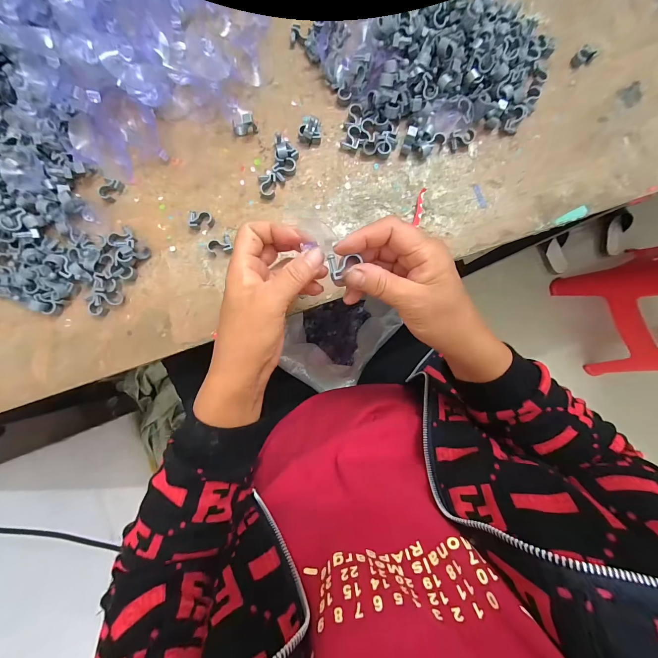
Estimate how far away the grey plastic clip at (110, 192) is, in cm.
31.1
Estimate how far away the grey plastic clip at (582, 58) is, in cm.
34.1
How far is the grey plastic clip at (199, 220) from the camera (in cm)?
31.4
